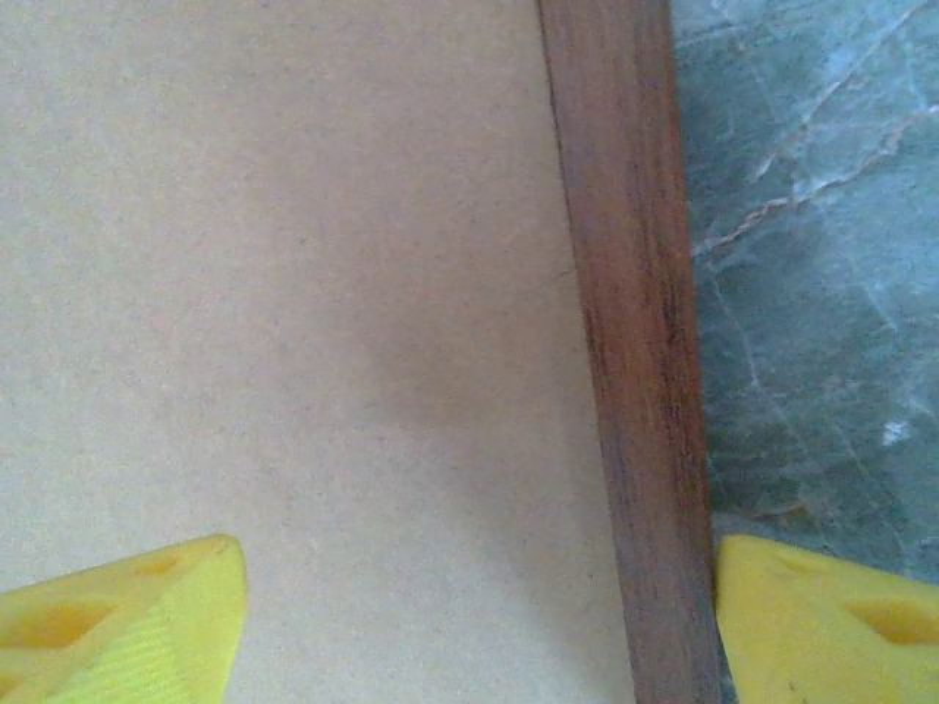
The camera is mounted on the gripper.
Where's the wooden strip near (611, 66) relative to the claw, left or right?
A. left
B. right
B
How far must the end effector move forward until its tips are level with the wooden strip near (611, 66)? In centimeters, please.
2.4 centimeters
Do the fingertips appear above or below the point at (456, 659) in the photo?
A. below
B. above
B
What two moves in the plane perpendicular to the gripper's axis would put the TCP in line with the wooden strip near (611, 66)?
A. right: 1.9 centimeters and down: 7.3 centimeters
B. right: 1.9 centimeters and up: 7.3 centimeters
B
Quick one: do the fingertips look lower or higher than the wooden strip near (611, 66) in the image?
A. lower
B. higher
A
